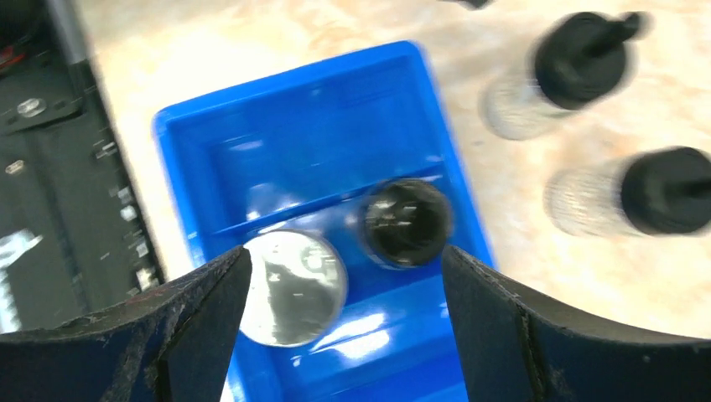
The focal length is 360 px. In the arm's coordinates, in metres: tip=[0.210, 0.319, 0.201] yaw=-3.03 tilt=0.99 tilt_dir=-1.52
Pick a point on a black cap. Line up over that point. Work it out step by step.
Black cap: at (665, 193)
Spot straight below the gripper: (340, 252)
Error right in the image ≈ 0.219 m
Error up in the image ≈ 0.039 m
Image right, in the arm's axes = (cos(yaw), sin(yaw)) = (cos(-3.03), sin(-3.03)) = (-0.994, -0.111)
Image up, in the arm's axes = (-sin(yaw), cos(yaw)) = (0.111, -0.994)
Move = error right * image right + error up * image up = 0.219 * (-0.994, -0.111) + 0.039 * (0.111, -0.994) = (-0.213, -0.063) m
New position = tip + move = (0.210, 0.319) + (-0.213, -0.063) = (-0.003, 0.256) m
Distance to move = sqrt((-0.213)^2 + (-0.063)^2) = 0.222 m
Lined up already (within 0.02 m)? 0.222 >= 0.02, so no
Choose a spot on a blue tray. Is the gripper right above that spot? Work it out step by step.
Blue tray: at (280, 146)
Spot straight below the gripper: (340, 252)
Error right in the image ≈ -0.046 m
Error up in the image ≈ 0.094 m
Image right, in the arm's axes = (cos(yaw), sin(yaw)) = (cos(-3.03), sin(-3.03)) = (-0.994, -0.111)
Image up, in the arm's axes = (-sin(yaw), cos(yaw)) = (0.111, -0.994)
Move = error right * image right + error up * image up = -0.046 * (-0.994, -0.111) + 0.094 * (0.111, -0.994) = (0.056, -0.088) m
New position = tip + move = (0.210, 0.319) + (0.056, -0.088) = (0.266, 0.231) m
Distance to move = sqrt(0.056^2 + (-0.088)^2) = 0.104 m
Lined up (within 0.02 m)? 0.104 >= 0.02, so no
